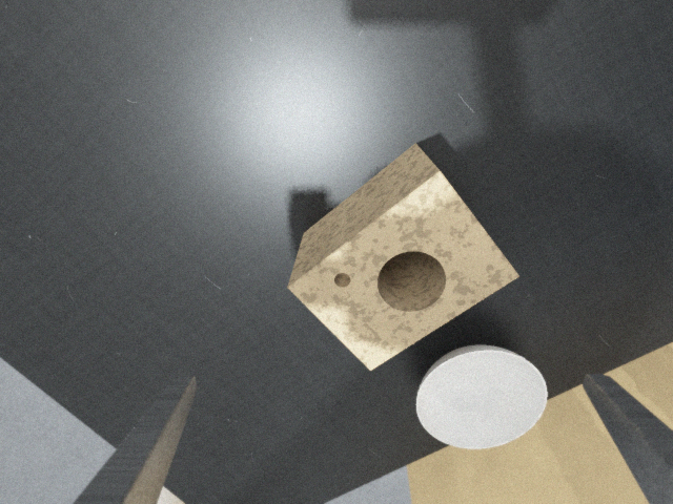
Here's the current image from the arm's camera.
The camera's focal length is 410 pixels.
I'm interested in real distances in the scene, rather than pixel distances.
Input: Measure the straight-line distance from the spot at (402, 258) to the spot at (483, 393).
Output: 0.11 metres.
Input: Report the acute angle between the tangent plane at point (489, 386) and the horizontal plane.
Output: 0°.
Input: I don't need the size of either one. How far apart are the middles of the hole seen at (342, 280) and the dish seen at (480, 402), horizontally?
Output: 0.13 metres.
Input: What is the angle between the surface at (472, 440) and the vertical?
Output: 20°.
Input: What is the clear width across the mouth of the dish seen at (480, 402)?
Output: 0.07 metres.
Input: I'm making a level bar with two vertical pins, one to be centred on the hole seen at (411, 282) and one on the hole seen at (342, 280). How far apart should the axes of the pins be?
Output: 0.03 metres.
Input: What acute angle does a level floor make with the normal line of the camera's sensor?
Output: 66°.
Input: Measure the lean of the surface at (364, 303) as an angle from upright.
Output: 90°.
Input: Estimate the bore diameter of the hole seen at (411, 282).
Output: 0.03 metres.
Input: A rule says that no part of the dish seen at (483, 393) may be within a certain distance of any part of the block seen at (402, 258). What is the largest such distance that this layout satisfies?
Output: 0.05 metres.
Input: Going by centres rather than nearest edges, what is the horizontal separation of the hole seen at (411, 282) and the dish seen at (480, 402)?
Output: 0.11 metres.
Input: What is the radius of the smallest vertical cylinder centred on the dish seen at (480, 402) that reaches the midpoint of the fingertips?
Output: 0.12 metres.
